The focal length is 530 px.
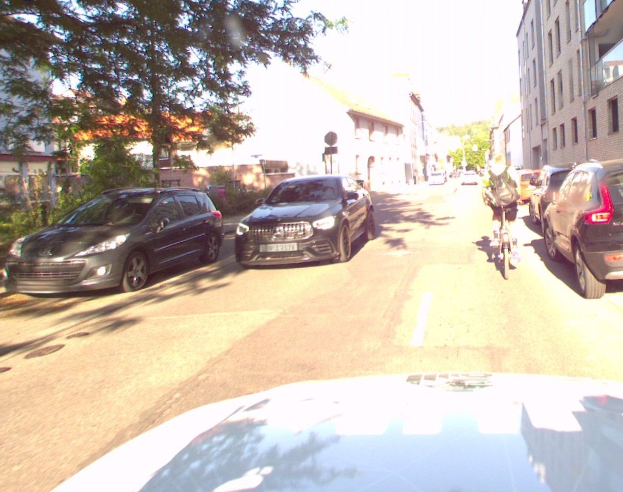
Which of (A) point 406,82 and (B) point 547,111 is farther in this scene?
(A) point 406,82

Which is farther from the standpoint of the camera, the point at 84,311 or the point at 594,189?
the point at 84,311

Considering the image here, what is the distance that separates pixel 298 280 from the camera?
331 inches

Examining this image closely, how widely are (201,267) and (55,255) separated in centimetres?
295

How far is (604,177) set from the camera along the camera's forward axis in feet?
17.8

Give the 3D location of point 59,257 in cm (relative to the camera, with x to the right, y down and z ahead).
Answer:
(-325, 8, 834)

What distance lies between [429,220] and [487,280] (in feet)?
30.0

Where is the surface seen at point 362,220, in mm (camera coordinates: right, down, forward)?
(1198, -542, 11634)

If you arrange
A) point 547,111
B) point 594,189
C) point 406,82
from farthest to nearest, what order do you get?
point 406,82 > point 547,111 > point 594,189

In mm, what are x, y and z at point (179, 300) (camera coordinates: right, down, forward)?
(-1634, 671, 7932)

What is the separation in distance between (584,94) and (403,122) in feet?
127

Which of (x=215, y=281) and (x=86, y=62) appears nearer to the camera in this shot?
(x=215, y=281)

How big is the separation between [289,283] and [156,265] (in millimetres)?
2533

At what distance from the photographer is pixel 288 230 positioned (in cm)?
957

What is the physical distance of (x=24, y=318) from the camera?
7657mm

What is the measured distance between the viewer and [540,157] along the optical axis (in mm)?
39252

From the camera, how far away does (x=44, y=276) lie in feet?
28.0

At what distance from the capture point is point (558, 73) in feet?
86.0

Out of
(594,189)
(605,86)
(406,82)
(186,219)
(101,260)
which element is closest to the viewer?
(594,189)

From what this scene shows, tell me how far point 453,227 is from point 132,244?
810 cm

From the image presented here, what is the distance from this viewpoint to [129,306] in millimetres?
7968

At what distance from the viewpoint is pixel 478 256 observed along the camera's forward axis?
9.33 metres

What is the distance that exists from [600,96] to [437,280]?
1499 centimetres
